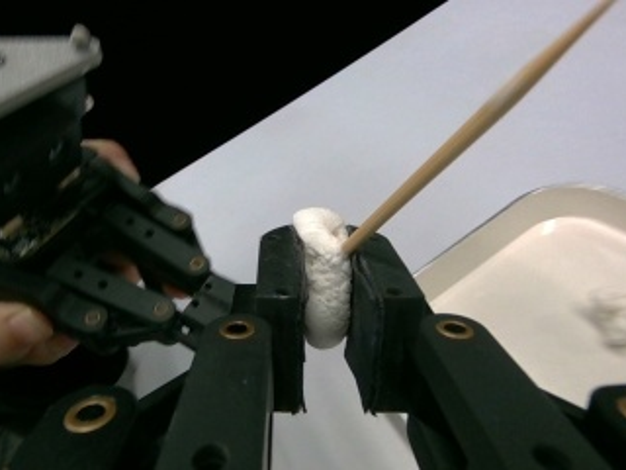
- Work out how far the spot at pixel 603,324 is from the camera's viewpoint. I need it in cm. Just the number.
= 18.3
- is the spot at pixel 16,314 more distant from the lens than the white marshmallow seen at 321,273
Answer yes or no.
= yes
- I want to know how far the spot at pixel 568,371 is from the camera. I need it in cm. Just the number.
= 17.9
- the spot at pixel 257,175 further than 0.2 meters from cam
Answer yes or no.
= yes
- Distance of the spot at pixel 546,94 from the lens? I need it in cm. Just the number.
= 32.4
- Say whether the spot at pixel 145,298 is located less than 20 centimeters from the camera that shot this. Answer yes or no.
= yes
